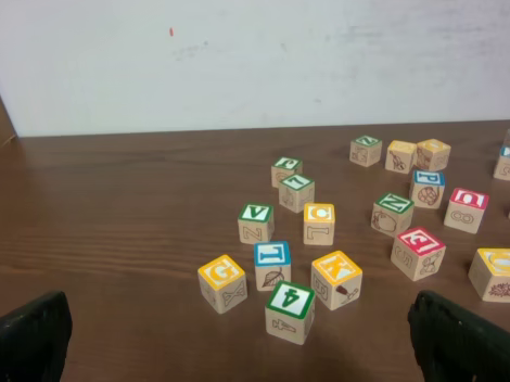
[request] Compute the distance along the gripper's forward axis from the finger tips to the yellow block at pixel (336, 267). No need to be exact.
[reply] 0.16 m
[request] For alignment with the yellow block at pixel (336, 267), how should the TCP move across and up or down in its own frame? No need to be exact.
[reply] right by 0.08 m / down by 0.11 m
